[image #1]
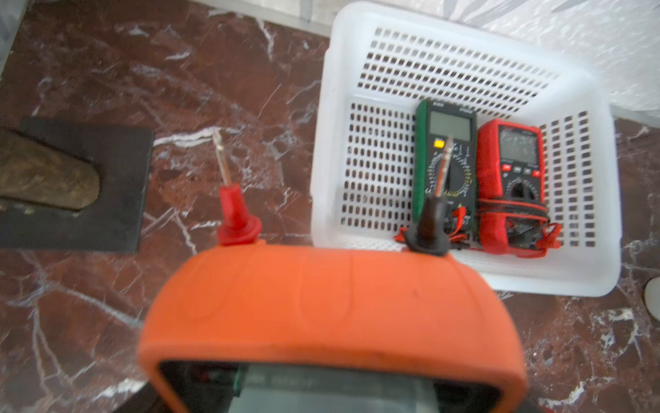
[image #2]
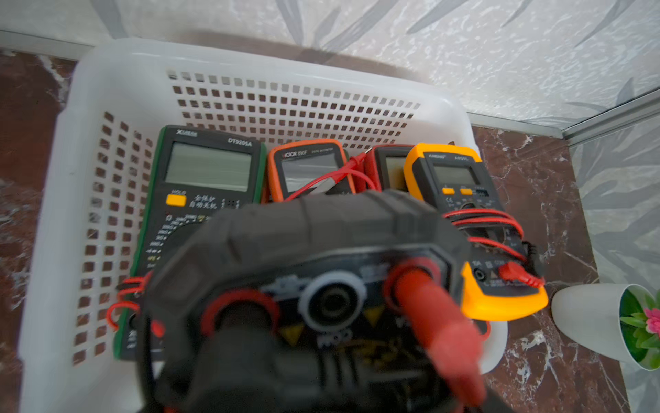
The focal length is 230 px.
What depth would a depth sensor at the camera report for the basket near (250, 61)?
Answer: 199 mm
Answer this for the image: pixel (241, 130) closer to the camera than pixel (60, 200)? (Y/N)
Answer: N
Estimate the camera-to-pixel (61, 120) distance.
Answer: 152 mm
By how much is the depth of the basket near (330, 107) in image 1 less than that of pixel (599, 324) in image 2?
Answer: 83 mm
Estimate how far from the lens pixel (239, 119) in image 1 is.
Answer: 316 mm
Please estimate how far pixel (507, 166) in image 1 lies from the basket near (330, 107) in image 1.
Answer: 250 mm
